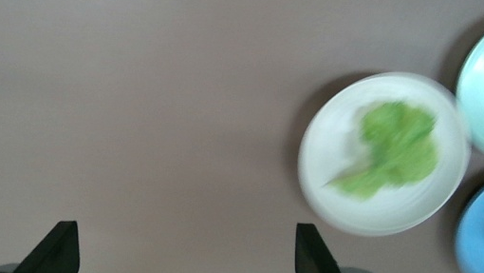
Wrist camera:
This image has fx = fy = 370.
distance left right from fingers to the lettuce at (x=390, y=146)?
a: right by 25.8cm
b: left by 25.8cm
=> a
How far ahead of the fingertips, along the approach axis, is the lettuce at (x=390, y=146)?
a: 34.0cm
b: 62.5cm
=> a
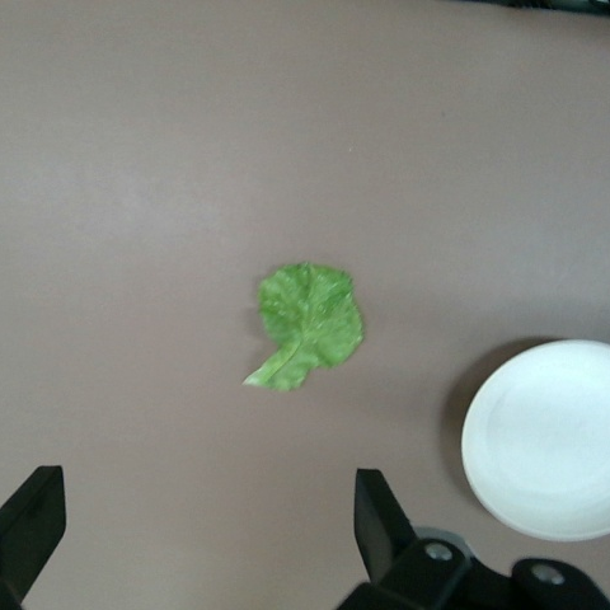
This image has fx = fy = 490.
distance left right from fingers to the lettuce?
a: left by 8.9cm
b: right by 8.9cm
=> b
How far ahead of the fingertips, along the approach axis, is the lettuce?
a: 169.3cm
b: 40.8cm
c: 83.1cm
d: 345.0cm
=> b
